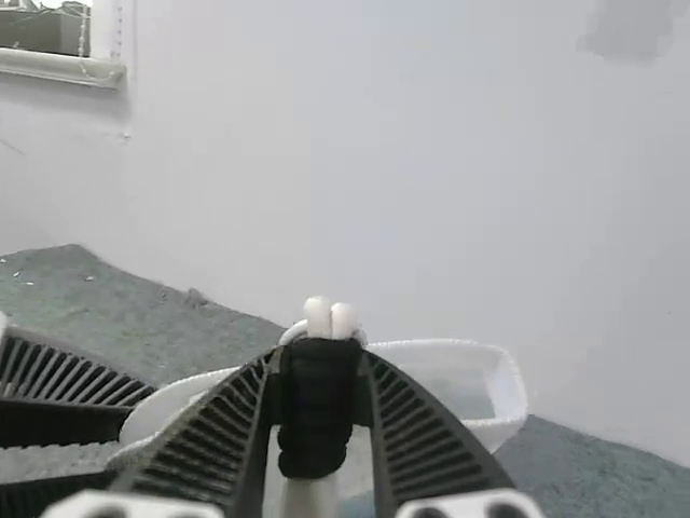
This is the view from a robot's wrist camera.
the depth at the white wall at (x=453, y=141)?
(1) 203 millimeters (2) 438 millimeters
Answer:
2
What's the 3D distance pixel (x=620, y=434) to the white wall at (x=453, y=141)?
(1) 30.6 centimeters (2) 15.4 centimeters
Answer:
1
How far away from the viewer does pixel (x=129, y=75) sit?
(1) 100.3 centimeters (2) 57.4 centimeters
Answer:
2
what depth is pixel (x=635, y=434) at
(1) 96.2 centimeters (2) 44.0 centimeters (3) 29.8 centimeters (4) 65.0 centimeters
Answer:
2
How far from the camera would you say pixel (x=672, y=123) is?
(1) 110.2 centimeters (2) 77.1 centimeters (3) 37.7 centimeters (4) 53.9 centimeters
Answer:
3
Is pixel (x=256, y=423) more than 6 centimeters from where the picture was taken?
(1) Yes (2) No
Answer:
1
